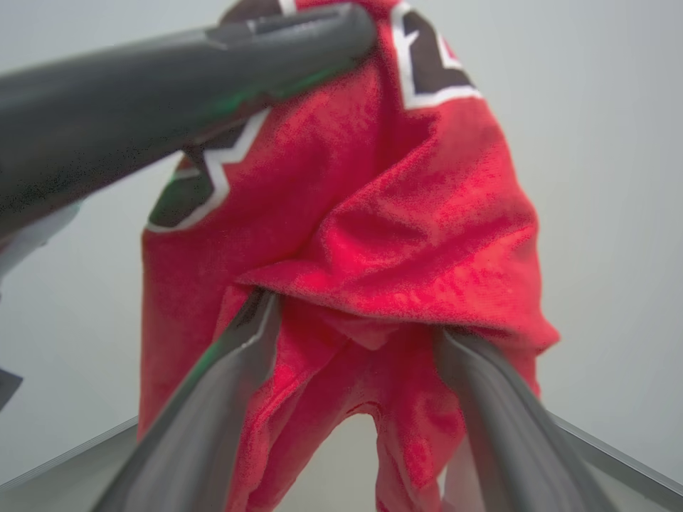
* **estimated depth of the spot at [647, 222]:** 47.9 cm
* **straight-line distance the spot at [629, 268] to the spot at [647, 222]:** 7.2 cm
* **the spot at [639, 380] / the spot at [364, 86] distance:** 68.6 cm
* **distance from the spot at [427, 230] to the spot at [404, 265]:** 1.0 cm
